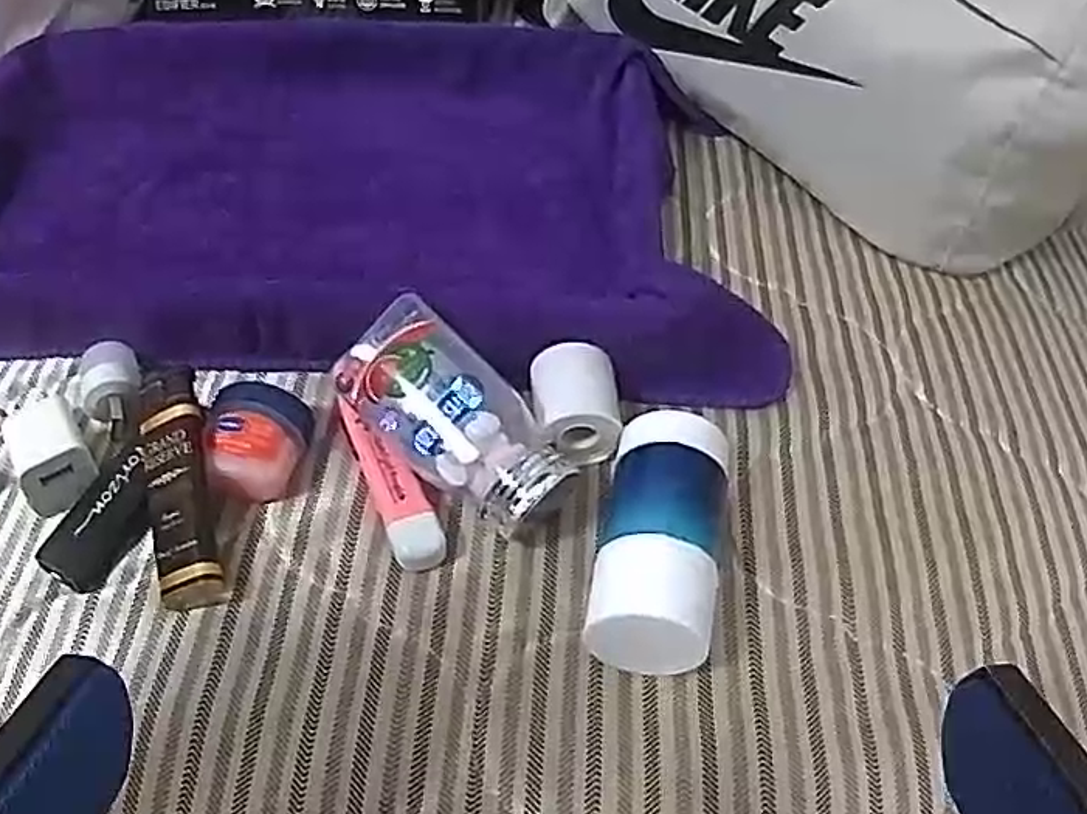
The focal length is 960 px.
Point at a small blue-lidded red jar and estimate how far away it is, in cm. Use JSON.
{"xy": [258, 441], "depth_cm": 29.9}
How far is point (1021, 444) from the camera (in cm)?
33.4
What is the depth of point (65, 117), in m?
0.442
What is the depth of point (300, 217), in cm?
39.8
